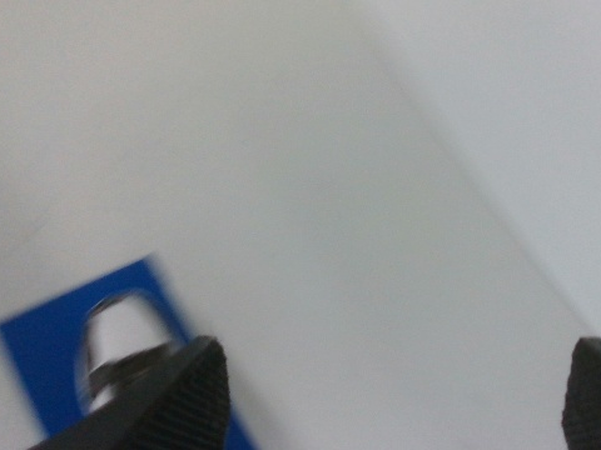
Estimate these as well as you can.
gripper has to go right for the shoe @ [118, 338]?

no

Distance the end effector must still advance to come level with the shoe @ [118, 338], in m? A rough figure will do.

0.22 m

